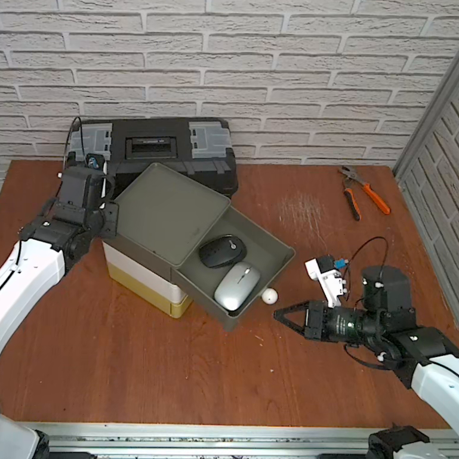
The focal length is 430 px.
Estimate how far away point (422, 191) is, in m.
1.176
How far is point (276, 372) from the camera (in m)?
0.876
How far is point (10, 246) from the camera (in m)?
1.074
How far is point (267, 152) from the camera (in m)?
1.227
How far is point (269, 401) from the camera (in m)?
0.841
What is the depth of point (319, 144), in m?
1.206
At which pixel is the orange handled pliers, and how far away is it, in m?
(348, 185), 1.197 m
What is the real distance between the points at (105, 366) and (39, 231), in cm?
40.9
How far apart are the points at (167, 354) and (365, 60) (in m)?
0.806
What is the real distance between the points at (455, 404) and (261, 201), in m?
0.713
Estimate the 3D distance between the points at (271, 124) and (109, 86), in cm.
43.6
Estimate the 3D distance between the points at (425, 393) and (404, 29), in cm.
76.9
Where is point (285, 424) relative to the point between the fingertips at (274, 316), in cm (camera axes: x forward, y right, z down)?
2.9, 2.8, 21.2
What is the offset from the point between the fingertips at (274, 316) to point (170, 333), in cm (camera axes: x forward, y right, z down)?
14.0, -19.0, 7.2
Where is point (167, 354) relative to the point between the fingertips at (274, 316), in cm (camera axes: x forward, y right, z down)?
11.3, -19.6, 10.6
